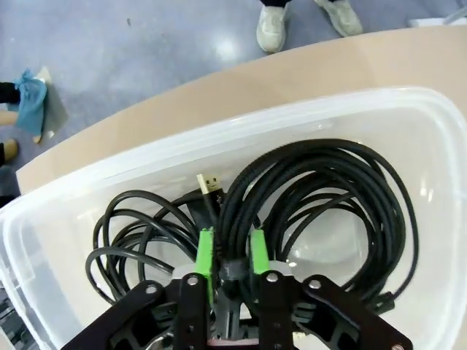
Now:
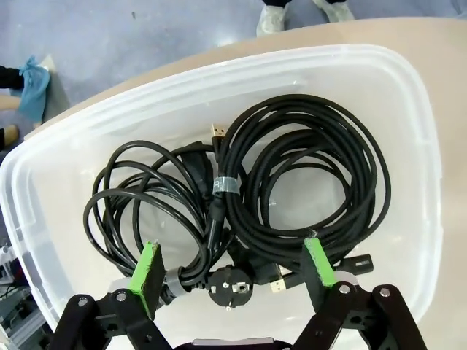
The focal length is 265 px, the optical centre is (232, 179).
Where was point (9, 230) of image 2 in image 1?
[8, 289]
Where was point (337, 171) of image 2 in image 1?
[359, 210]
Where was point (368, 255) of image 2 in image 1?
[389, 293]
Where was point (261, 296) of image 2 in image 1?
hidden
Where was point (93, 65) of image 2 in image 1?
[90, 75]
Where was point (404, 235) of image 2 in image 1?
[424, 264]
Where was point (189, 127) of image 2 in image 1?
[194, 169]
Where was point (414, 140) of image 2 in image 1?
[452, 192]
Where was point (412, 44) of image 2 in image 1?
[435, 58]
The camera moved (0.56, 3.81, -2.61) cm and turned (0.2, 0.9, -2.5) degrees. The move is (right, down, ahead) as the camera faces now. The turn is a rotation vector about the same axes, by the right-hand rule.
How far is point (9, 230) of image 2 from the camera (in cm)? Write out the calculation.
Match in image 1: (8, 289)
Lens distortion: too large to triangulate
Depth ≈ 16.7 cm
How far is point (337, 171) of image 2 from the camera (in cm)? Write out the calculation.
Match in image 1: (359, 210)
Lens distortion: too large to triangulate
Depth ≈ 22.7 cm
